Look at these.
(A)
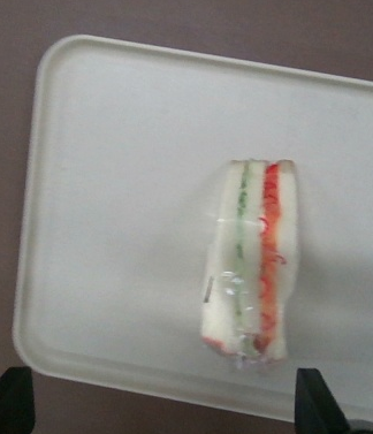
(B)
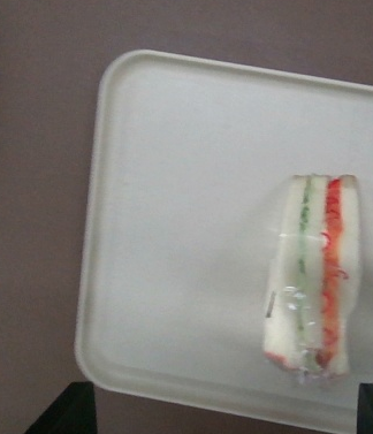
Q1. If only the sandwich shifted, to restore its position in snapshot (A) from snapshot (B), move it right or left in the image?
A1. left

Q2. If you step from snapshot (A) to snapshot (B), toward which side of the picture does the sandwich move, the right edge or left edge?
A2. right edge

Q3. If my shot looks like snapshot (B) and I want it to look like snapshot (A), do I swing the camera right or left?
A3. right

